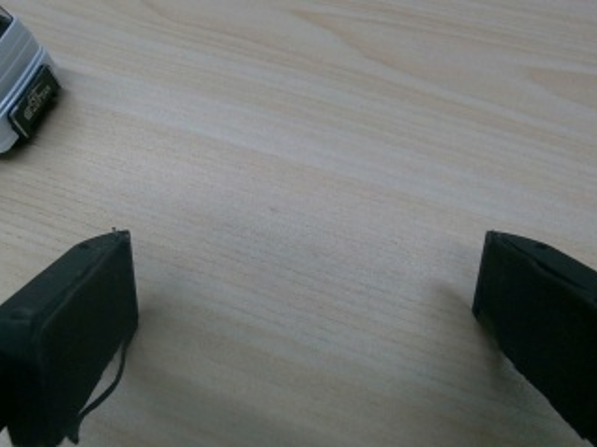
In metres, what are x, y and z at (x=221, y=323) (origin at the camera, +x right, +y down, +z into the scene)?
(-0.019, 0.025, 0.099)

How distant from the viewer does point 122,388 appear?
0.090 metres

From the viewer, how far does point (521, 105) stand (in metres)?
0.142

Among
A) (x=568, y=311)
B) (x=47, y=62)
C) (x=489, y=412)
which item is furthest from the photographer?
(x=47, y=62)

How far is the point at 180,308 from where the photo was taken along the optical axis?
3.94 inches

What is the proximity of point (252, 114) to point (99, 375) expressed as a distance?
92 mm

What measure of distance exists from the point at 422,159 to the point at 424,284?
0.136ft

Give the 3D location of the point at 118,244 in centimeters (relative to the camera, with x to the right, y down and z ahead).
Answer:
(-3.3, 0.4, 7.3)

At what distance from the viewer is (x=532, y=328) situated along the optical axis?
0.078 metres

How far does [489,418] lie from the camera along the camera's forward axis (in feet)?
0.308

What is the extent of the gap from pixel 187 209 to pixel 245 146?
1.11 inches

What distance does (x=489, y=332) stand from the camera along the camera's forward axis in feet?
0.339

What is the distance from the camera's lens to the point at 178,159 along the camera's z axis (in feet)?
0.400

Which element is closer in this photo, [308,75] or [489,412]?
[489,412]

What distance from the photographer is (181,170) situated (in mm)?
120

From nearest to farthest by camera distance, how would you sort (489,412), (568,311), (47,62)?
(568,311), (489,412), (47,62)

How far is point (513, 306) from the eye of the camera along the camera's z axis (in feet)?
0.269

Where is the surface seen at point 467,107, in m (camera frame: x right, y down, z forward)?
(0.056, -0.039, 0.140)

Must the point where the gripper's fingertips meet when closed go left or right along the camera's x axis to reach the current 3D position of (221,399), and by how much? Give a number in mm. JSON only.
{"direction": "left", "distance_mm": 18}

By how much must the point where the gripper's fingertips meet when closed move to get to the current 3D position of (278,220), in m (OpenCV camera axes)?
(-0.006, -0.009, 0.001)

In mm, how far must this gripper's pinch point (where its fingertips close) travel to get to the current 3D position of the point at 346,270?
13

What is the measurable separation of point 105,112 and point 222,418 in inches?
3.99

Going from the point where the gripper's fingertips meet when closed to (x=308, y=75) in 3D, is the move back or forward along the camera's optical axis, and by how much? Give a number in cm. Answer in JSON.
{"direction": "forward", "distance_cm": 3.0}

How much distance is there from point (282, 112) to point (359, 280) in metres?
0.061

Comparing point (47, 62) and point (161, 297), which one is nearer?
point (161, 297)

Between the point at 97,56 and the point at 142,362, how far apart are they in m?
0.111

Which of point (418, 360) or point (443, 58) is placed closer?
point (418, 360)
